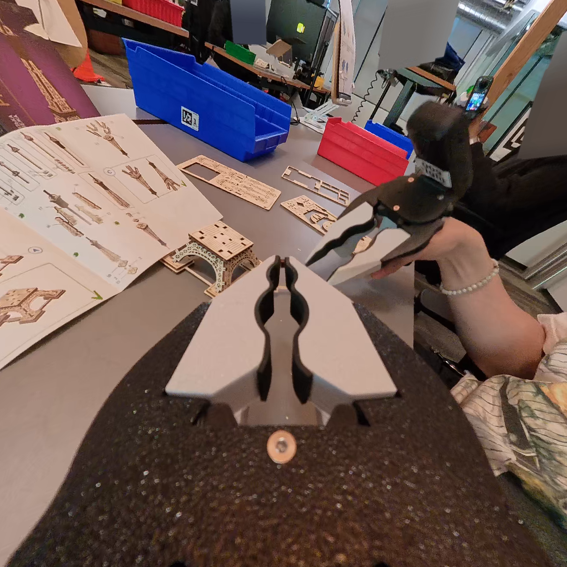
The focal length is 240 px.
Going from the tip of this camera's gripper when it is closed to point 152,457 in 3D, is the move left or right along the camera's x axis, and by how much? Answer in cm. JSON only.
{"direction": "left", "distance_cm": 2.6}

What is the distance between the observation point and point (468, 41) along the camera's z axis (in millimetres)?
4744

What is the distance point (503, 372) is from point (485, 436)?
147mm

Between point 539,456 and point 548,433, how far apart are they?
2.2 centimetres

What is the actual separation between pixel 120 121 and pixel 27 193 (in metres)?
0.140

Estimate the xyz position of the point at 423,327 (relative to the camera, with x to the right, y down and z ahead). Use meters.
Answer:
(0.925, 0.289, 1.570)

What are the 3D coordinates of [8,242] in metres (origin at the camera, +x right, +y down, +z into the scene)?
(-0.213, -0.032, 0.185)

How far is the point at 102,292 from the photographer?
0.194m

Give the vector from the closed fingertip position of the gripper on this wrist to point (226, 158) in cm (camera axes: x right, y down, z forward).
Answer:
(-11.6, -24.1, 33.5)

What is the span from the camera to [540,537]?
0.166 metres

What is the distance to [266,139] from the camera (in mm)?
505

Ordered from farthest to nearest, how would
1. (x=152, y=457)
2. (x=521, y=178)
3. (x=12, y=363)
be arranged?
(x=521, y=178) → (x=12, y=363) → (x=152, y=457)

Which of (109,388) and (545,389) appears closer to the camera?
(109,388)

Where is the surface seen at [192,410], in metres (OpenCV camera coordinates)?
(-0.023, 0.032, 0.060)

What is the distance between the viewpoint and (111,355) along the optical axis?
0.553 feet

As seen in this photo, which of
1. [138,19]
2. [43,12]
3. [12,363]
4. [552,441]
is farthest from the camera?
[138,19]

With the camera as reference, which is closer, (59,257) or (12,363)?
(12,363)

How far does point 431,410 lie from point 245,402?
0.051 m

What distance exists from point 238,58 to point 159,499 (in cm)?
366.0

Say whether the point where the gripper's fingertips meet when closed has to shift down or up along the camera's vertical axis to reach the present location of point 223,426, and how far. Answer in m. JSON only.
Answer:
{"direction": "down", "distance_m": 0.048}

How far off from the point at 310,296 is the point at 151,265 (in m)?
0.183

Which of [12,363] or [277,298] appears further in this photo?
[277,298]

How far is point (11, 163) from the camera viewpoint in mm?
204

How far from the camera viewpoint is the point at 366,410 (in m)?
0.060

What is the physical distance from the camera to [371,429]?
0.185 feet

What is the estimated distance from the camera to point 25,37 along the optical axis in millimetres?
229

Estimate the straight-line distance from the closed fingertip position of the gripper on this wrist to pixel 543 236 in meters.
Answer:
4.423
